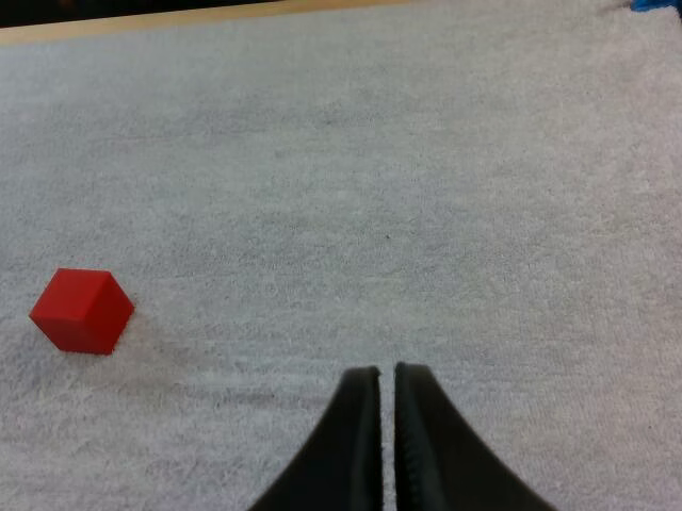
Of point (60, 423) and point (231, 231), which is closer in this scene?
point (60, 423)

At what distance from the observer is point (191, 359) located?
404mm

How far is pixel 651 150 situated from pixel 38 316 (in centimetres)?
42.2

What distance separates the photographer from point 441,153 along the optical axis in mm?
499

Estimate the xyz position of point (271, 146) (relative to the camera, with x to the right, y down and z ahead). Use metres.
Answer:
(-0.065, -0.100, 0.543)

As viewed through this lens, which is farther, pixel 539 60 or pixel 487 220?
pixel 539 60

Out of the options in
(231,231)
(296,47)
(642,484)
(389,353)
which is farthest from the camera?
(296,47)

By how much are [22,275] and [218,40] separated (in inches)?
13.18

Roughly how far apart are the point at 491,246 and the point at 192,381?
8.19 inches

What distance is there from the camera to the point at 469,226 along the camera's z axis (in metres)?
0.441

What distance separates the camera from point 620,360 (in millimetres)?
353

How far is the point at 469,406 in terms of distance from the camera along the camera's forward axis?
35.0 cm

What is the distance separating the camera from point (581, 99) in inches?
20.24

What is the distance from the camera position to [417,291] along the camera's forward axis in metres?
0.411

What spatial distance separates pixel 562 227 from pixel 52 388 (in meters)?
0.340

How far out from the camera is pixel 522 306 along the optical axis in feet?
1.277

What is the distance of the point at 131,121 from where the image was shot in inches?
23.93

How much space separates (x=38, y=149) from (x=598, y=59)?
0.501 m

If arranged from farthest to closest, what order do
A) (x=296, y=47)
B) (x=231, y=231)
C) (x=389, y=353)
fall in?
(x=296, y=47)
(x=231, y=231)
(x=389, y=353)

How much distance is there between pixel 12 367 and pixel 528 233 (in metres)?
0.347

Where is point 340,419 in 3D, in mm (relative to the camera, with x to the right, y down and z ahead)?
(-1, 22, 93)

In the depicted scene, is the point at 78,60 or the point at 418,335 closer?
the point at 418,335

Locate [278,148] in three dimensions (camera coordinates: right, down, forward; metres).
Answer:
(-0.058, -0.098, 0.540)
